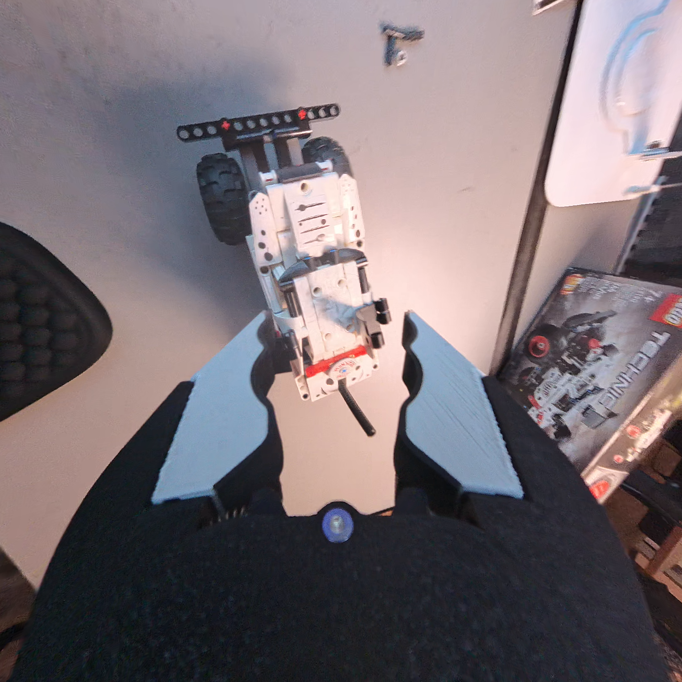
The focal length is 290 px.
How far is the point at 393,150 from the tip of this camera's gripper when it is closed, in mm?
189

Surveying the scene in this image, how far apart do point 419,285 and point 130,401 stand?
1.025 feet

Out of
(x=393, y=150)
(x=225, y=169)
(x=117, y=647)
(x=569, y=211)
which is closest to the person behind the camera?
(x=117, y=647)

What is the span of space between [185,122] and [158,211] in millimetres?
66

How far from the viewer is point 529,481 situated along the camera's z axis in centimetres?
6.3

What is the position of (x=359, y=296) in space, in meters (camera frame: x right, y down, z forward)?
(0.010, -0.025, 0.161)

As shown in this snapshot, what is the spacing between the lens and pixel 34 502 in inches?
11.05

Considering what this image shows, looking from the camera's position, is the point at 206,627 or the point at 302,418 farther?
the point at 302,418

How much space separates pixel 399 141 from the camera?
251 mm

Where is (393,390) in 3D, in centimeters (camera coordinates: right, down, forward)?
(6.7, 6.3, 36.5)

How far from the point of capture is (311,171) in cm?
14.3

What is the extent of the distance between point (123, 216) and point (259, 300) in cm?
11.7

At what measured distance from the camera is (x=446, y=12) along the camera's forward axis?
0.732ft

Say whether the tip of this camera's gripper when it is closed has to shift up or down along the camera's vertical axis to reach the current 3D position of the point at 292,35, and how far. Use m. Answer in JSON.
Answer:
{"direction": "up", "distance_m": 0.202}

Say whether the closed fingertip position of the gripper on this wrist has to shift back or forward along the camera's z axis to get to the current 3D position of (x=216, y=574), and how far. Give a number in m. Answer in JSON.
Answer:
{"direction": "back", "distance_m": 0.107}

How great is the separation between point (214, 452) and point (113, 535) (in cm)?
2.2

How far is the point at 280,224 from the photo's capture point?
0.14 metres

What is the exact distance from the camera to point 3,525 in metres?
0.28

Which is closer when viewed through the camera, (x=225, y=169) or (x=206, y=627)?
(x=206, y=627)

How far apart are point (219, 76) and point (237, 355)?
0.22 m

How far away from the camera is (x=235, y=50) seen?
0.20 m

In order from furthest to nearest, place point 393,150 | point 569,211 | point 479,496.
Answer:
point 569,211
point 393,150
point 479,496

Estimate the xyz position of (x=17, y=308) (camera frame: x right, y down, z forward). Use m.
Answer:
(-0.229, -0.023, 0.203)

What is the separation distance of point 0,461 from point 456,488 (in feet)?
1.28

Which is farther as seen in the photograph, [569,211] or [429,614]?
[569,211]

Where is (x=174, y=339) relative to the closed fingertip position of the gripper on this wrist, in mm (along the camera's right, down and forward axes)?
(-152, 13, 109)

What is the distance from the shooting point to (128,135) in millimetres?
199
